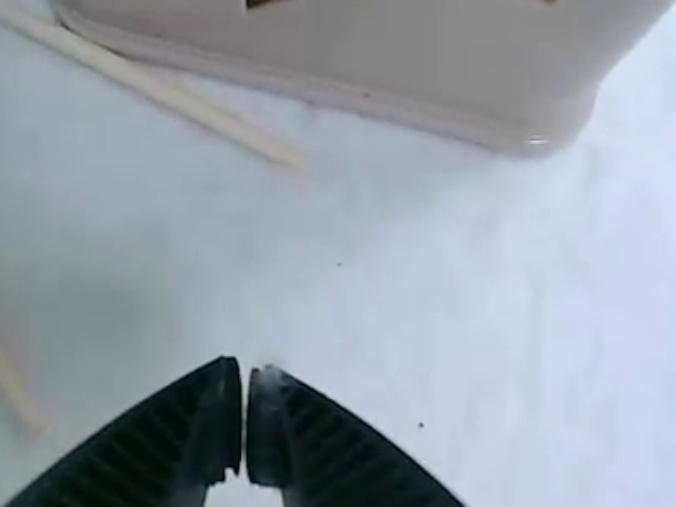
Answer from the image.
Along the camera's viewing axis, pixel (79, 399) is 182 mm out.
The distance from the camera to pixel (204, 466) comes out to 117 mm.
Relative to the camera, pixel (83, 79) sits at a depth of 207 mm.
The extra depth of pixel (462, 338) over pixel (558, 11) is 39 mm.
The distance between the lens and pixel (77, 36) is 208 mm.
